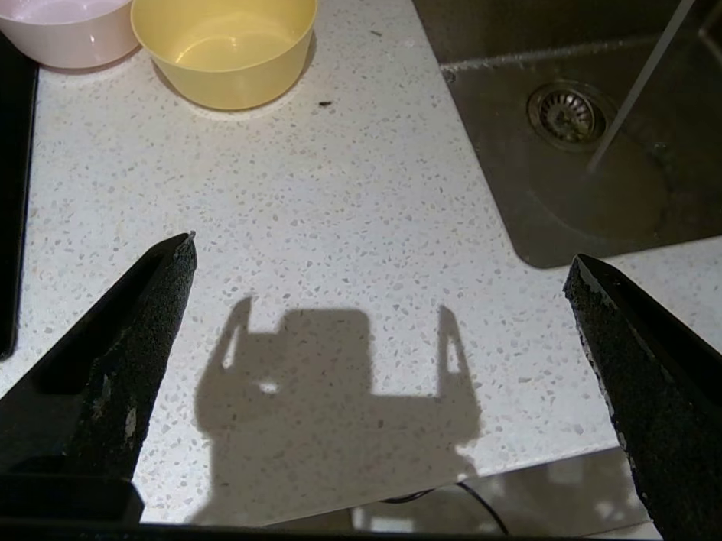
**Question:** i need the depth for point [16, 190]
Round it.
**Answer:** Close to 30 centimeters.

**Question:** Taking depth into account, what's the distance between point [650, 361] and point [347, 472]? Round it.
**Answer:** Roughly 19 centimeters in a straight line.

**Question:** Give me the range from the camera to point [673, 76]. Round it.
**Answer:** Approximately 70 centimeters.

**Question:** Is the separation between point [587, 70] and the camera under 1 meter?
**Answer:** Yep.

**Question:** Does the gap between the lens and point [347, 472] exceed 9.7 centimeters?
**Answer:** Yep.

